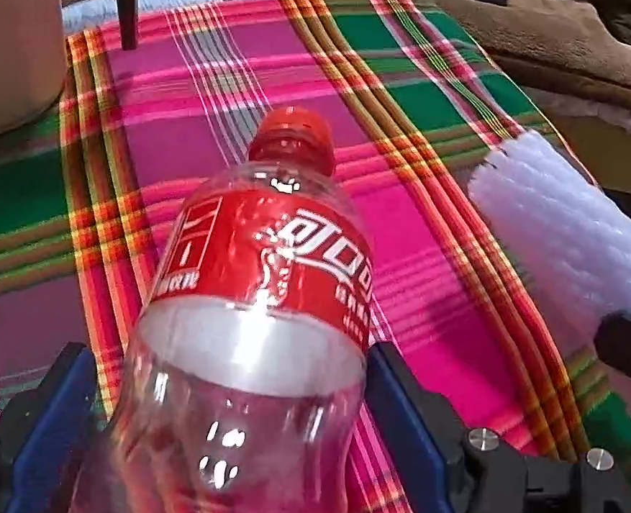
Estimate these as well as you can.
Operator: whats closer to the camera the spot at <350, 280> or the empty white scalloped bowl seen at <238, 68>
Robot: Can't see any empty white scalloped bowl
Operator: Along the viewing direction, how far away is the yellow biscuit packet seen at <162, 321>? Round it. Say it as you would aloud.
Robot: No yellow biscuit packet in this image
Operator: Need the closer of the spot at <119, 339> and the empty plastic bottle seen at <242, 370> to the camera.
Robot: The empty plastic bottle seen at <242, 370>
